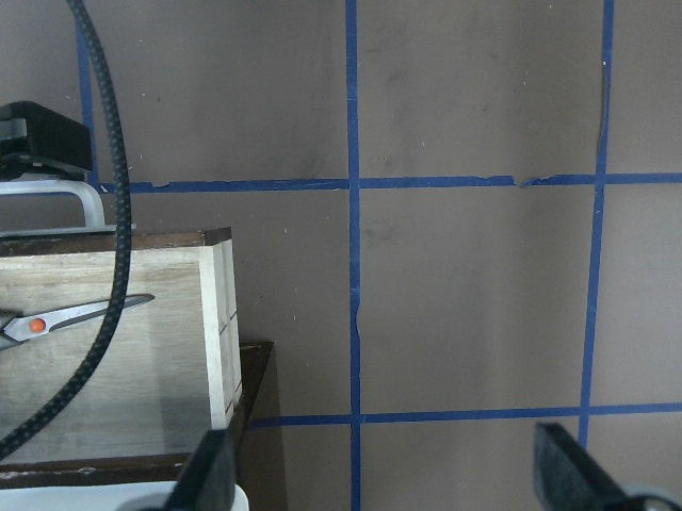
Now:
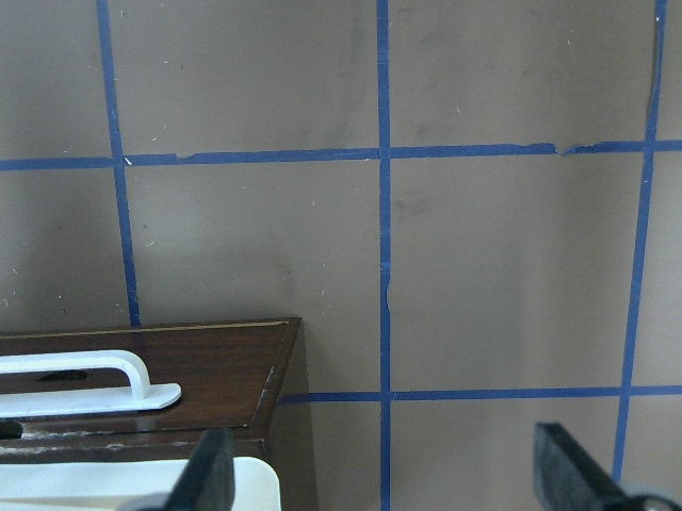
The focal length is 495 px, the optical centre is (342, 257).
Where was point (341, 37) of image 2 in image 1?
[313, 74]
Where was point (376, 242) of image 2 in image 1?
[346, 268]
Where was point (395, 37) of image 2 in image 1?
[364, 76]
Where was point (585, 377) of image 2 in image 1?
[546, 397]
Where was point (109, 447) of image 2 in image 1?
[81, 471]
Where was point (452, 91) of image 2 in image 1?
[417, 126]
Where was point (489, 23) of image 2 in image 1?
[451, 65]
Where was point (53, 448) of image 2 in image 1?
[24, 473]
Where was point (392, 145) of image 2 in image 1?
[361, 176]
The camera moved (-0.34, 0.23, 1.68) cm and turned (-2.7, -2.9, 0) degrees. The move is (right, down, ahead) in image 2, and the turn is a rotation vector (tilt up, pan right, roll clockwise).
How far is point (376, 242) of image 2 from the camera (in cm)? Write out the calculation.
Match in image 1: (346, 268)
Lens distortion: small
Corrected for the turn = (346, 268) rotated by (2.7, 2.9, 0) degrees = (371, 245)
Disparity in x = 371 - 376 = -5 px, too small to triangulate
Depth ≈ 46.6 cm
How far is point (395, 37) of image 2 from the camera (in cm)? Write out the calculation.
Match in image 1: (364, 76)
Lens distortion: small
Corrected for the turn = (364, 76) rotated by (2.7, 2.9, 0) degrees = (390, 48)
Disparity in y = 48 - 37 = 11 px
Pixels from centre = 48 - 257 = -209 px
Depth = (focal length * move down - pixels from centre * move ahead) / disparity = (495 * 0.23 - (-209) * 1.68) / 11 = (113.85 - (-351.12)) / 11 = 464.97 / 11 = 42.3 cm
